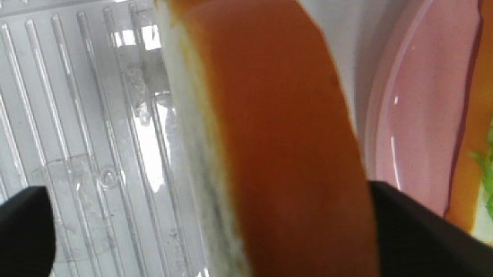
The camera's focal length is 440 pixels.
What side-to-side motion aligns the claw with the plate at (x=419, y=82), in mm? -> 95 right
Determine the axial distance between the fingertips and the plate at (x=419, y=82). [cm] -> 8.1
